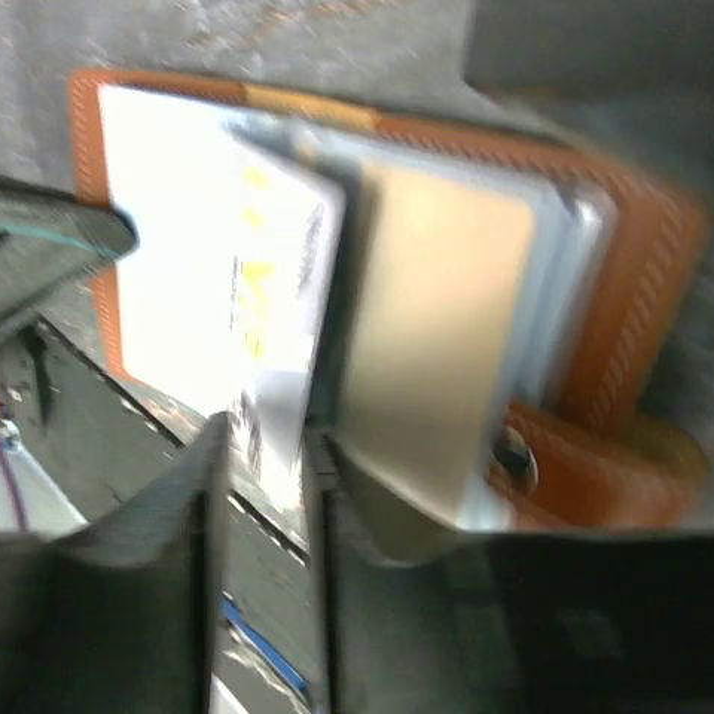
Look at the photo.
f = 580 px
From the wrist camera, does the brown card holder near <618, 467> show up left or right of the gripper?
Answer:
For the brown card holder near <618, 467>, it's right.
